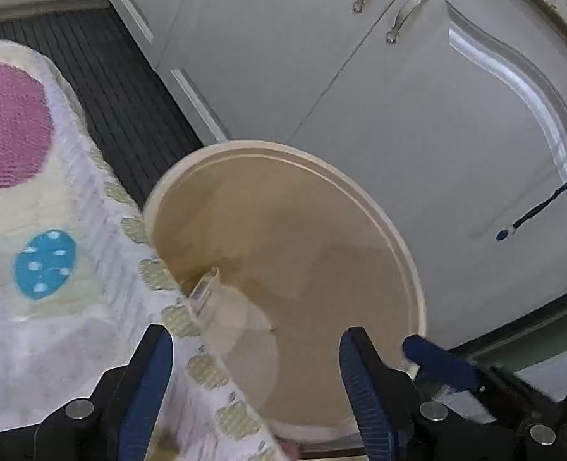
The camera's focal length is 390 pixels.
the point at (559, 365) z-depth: 37 cm
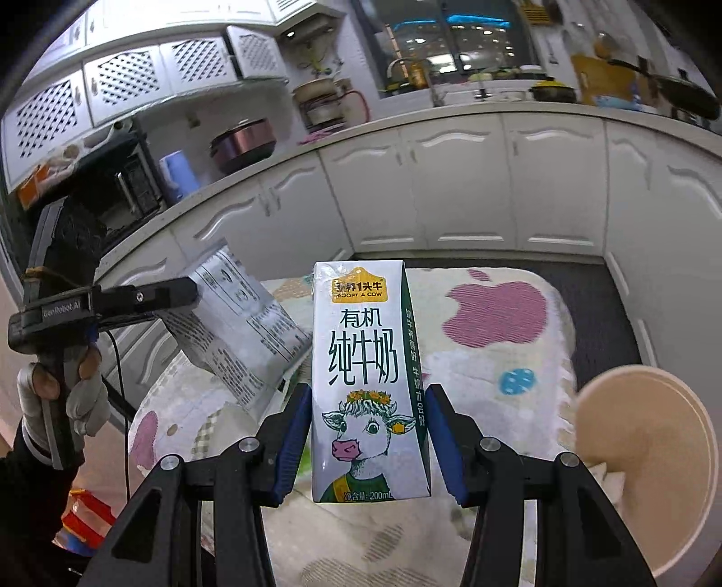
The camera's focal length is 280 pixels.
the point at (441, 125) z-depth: 93 cm
